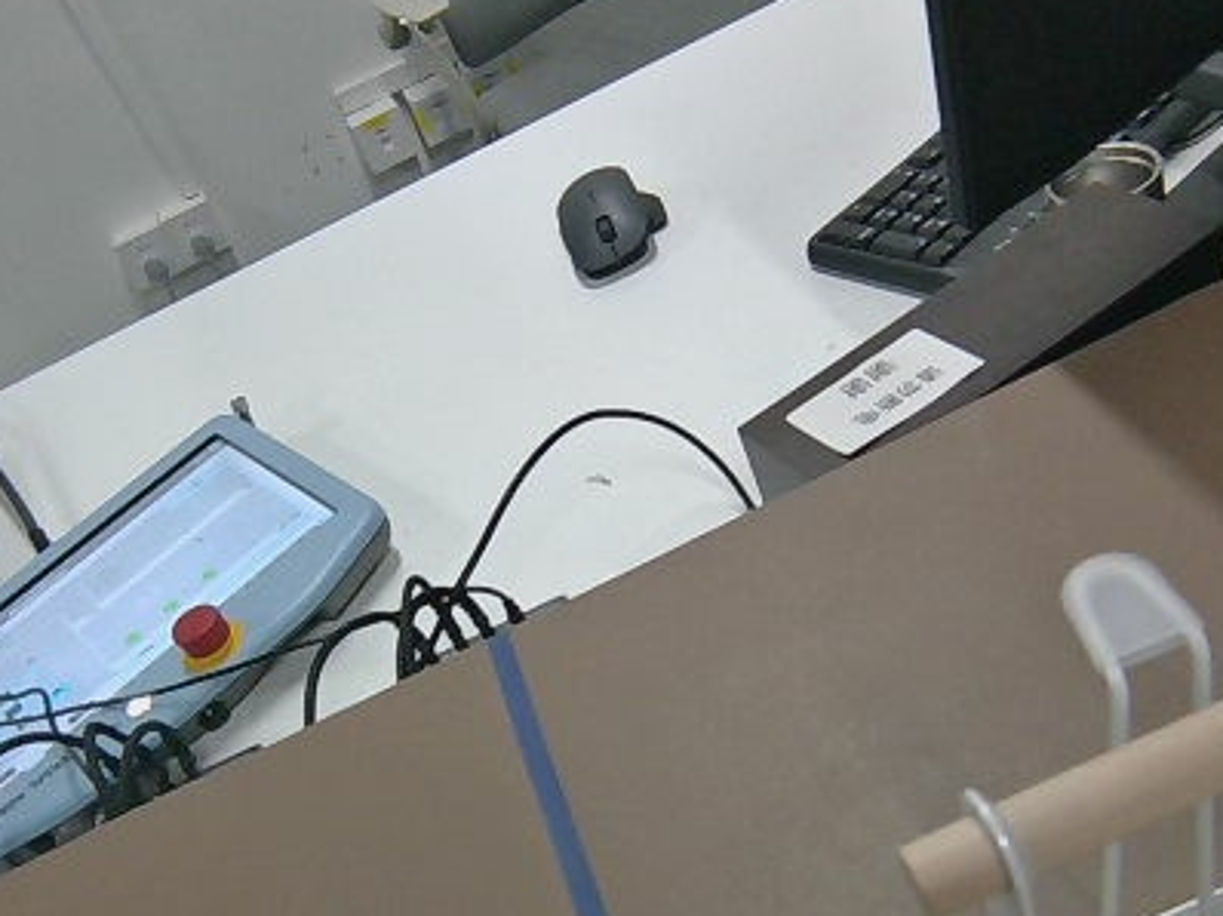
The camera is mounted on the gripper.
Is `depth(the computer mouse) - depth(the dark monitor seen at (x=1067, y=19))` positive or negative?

positive

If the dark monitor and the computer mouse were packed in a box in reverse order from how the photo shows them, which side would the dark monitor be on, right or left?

left

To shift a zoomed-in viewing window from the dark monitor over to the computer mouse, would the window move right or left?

left

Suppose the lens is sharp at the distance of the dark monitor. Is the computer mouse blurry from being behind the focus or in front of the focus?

behind the focus

